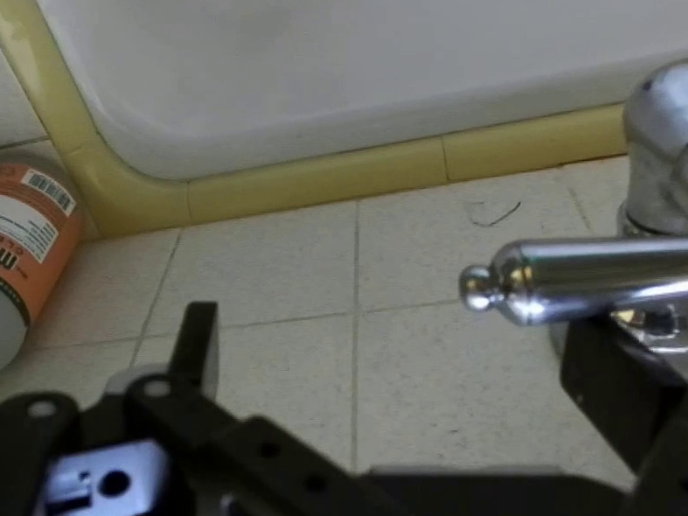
Any idea how far the point at (23,348) is from the chrome faucet handle at (612,281)? Roughly is fine.
=> about 30 cm
Which has the larger distance to the camera, the chrome faucet handle at (612,281) or the point at (68,328)?
=> the point at (68,328)
Looking at this photo, what's the depth of the point at (543,175)? Roughly is fine.
=> about 35 cm
Between the point at (465,80) and the point at (225,13), how far is it? Roughly is fine.
=> about 18 cm
depth of the point at (23,348)
Roughly is fine.
=> about 33 cm
What distance separates the point at (392,414) from the camera? Roughly is fine.
=> about 25 cm
For this image, determine the depth of the point at (465,80). Roughly is fine.
=> about 37 cm
